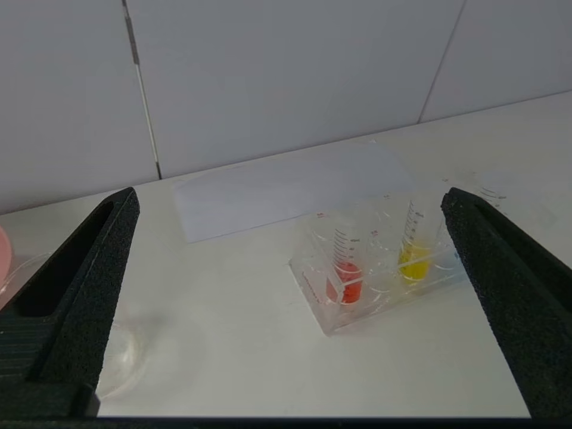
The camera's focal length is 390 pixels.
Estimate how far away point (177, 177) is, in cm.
49.7
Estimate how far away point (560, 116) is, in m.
0.615
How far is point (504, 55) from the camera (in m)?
0.557
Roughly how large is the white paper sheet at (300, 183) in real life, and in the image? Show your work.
Actual span: about 30.3 cm
Edges: (178, 212), (398, 160)
Span in pixels = sqrt((398 - 178)^2 + (212 - 160)^2) = 226 px
